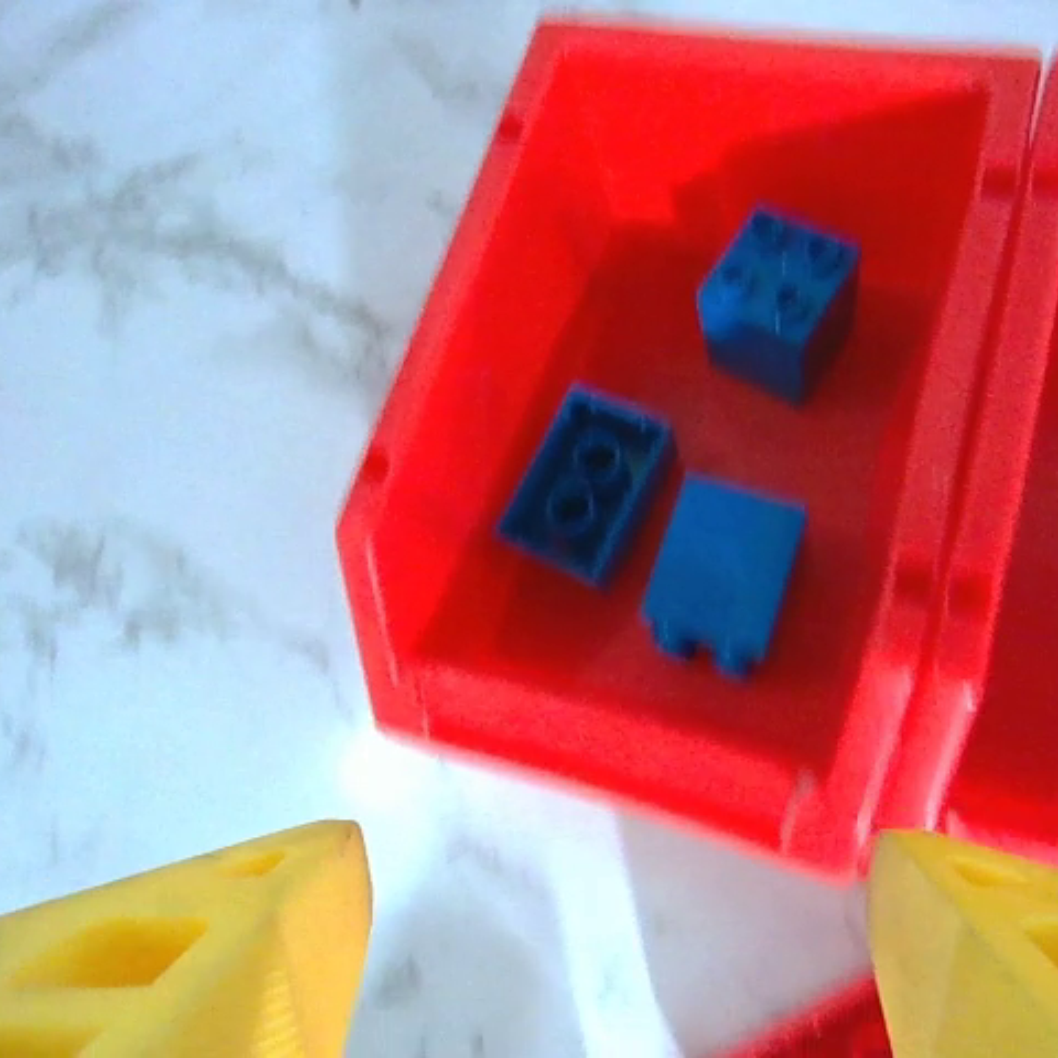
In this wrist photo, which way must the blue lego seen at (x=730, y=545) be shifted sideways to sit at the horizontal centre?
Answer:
Left
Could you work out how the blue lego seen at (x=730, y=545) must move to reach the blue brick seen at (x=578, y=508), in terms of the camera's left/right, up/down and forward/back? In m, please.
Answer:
0.038 m left, 0.010 m up, 0.027 m forward
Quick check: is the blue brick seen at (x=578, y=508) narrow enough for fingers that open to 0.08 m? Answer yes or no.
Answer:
Yes
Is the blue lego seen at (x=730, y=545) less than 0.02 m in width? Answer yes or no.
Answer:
No
